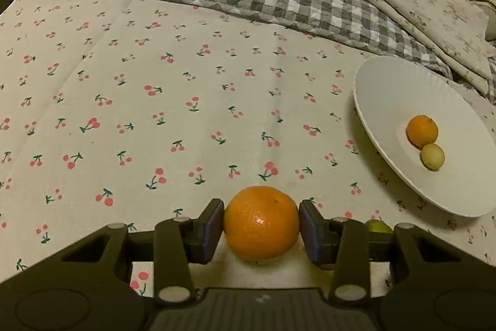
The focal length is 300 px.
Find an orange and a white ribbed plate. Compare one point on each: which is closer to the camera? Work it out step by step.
Orange: at (260, 218), depth ≈ 14.0 cm
White ribbed plate: at (391, 89), depth ≈ 32.2 cm
Compare the depths: 14.0 < 32.2
Answer: orange
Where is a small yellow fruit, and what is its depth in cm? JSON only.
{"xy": [431, 154], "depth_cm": 27.5}
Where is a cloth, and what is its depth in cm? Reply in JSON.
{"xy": [104, 109], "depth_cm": 23.0}
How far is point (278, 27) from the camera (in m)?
0.36
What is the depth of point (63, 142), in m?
0.20
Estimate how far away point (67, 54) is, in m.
0.26
